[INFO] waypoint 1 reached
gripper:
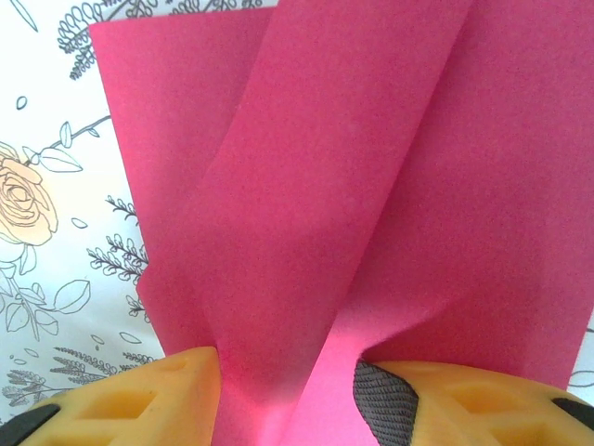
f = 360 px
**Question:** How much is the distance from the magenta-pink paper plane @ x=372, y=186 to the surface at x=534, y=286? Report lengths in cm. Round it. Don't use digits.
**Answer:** four centimetres

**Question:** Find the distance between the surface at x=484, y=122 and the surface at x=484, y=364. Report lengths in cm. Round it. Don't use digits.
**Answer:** five centimetres

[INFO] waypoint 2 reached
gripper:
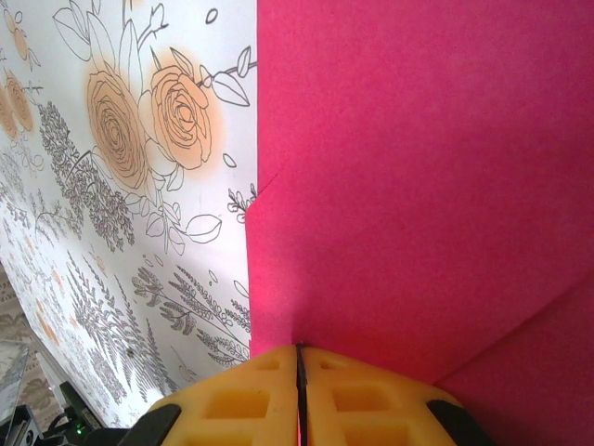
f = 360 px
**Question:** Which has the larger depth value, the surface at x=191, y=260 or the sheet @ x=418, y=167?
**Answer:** the surface at x=191, y=260

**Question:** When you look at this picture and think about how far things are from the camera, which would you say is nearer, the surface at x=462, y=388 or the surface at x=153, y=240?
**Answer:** the surface at x=462, y=388

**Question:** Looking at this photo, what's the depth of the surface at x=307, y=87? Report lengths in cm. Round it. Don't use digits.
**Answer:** six centimetres

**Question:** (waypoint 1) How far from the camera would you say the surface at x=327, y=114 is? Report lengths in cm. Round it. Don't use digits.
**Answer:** six centimetres

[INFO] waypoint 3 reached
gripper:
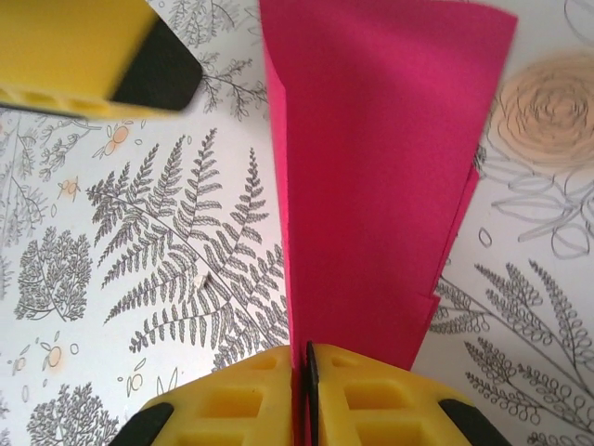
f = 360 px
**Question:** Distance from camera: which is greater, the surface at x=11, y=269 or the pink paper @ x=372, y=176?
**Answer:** the surface at x=11, y=269

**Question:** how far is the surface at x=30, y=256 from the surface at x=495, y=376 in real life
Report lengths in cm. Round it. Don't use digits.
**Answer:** twenty-four centimetres

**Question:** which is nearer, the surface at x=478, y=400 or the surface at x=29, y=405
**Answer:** the surface at x=478, y=400

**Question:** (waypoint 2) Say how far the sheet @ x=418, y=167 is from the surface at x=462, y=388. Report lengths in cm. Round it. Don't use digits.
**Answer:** four centimetres

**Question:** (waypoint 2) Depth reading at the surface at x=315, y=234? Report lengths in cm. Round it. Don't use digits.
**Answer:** seven centimetres

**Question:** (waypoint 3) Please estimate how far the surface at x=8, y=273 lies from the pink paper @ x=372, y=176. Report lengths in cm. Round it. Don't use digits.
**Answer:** twenty-two centimetres

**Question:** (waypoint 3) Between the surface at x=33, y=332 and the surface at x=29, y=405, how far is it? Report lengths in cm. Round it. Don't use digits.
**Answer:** three centimetres

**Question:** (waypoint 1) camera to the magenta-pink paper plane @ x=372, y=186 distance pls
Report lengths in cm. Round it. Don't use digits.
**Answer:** six centimetres

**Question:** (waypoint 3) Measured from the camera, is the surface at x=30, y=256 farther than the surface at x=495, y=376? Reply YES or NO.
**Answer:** YES

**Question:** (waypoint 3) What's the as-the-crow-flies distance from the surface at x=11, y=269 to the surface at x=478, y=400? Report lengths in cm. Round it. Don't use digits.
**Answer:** twenty-five centimetres

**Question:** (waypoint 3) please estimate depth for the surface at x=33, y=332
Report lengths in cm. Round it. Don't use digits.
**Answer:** eighteen centimetres

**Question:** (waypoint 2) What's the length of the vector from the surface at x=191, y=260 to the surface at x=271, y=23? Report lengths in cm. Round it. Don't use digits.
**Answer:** eight centimetres

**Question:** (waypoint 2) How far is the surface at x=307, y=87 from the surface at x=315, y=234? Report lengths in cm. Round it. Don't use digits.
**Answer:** three centimetres

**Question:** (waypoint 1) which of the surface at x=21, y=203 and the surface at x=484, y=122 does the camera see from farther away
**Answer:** the surface at x=21, y=203

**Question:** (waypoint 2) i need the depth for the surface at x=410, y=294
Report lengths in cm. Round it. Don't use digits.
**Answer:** seven centimetres

